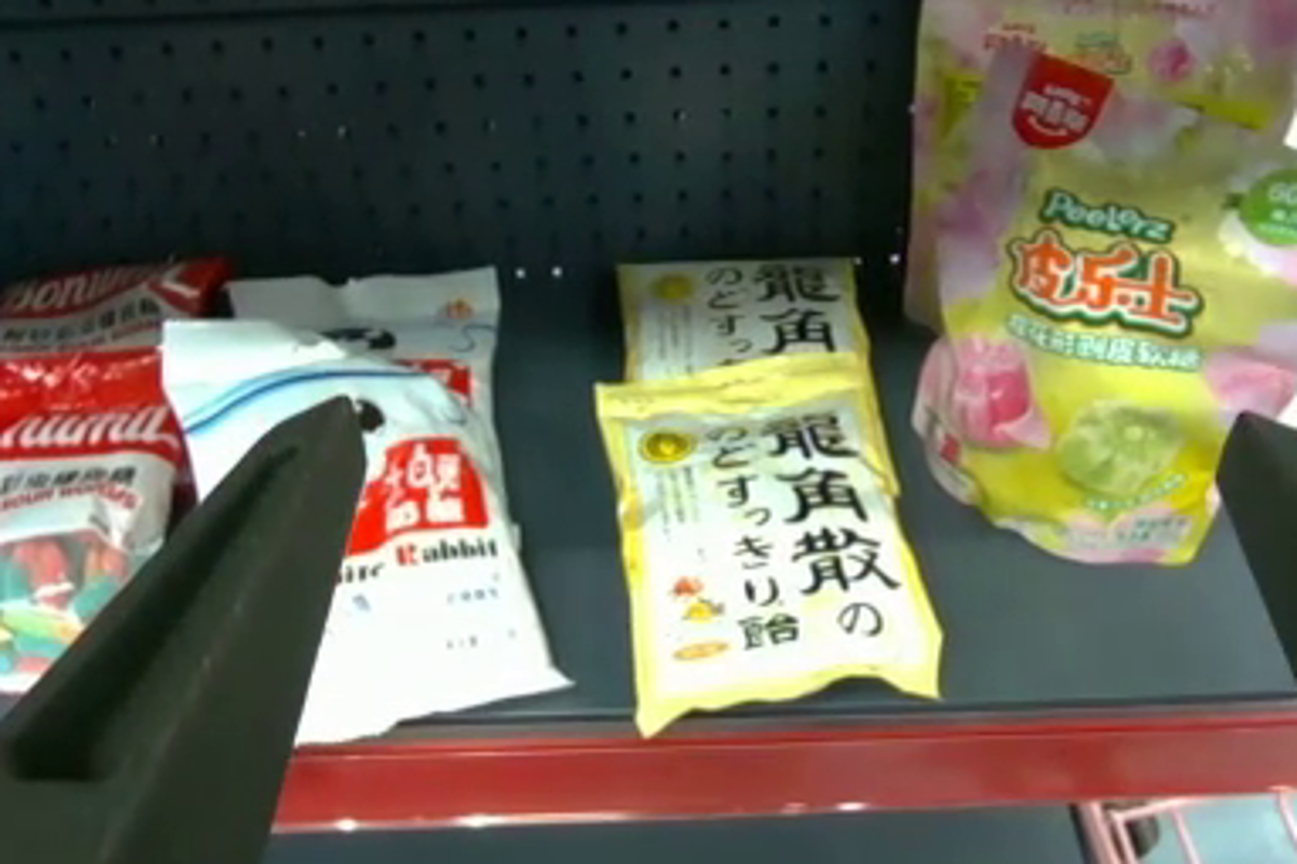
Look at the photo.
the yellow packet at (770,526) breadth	11.4 cm
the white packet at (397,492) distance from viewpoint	43.9 cm
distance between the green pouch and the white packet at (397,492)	28.9 cm
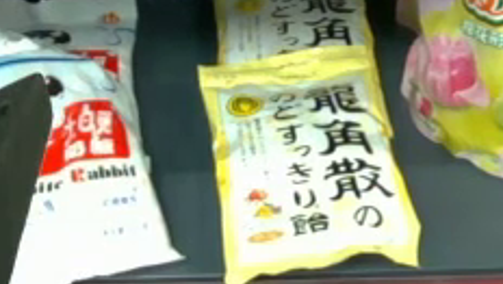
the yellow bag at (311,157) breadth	11.3 cm
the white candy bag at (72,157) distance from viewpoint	43.2 cm
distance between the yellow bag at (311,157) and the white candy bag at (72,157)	15.0 cm
